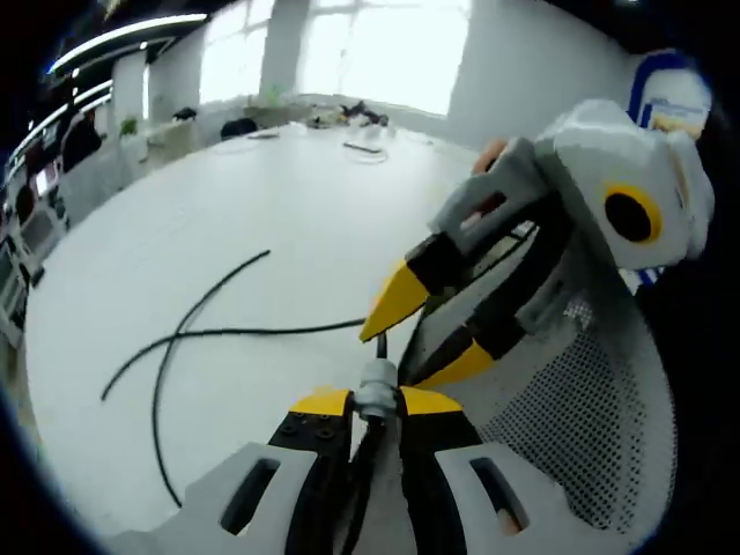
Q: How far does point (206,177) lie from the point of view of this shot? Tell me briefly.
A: Close to 0.611 metres.
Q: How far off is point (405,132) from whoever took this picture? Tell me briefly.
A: Maybe 1.485 metres.
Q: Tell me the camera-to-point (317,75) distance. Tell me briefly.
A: About 1.830 metres.
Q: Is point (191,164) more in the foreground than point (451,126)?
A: Yes
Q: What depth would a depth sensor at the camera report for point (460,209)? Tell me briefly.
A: I'd estimate 0.099 metres.
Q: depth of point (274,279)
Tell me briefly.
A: It's roughly 0.359 metres from the lens.
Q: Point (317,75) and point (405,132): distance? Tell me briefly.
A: 1.391 metres
